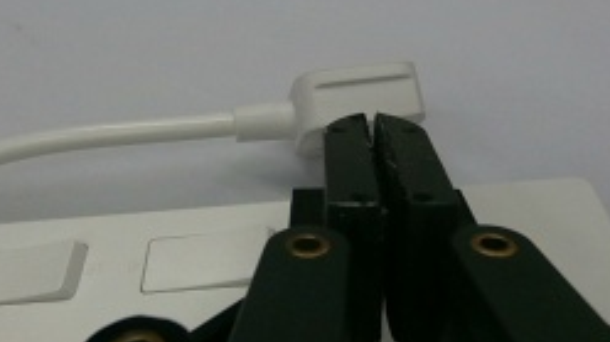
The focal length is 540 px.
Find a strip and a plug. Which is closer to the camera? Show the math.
Strip: at (50, 286), depth ~ 11.5 cm
Plug: at (357, 94), depth ~ 14.5 cm
Compare the depths: 11.5 < 14.5
Closer: strip
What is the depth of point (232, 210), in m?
0.13
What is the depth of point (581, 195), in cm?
12.9
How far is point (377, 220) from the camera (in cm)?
7.7
